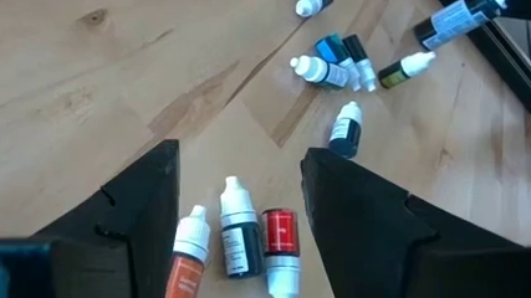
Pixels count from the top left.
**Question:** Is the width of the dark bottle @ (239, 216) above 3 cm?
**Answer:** No

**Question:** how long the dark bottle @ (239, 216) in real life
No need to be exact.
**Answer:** 5 cm

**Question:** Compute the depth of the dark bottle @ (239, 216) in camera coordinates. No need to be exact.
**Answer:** 21 cm

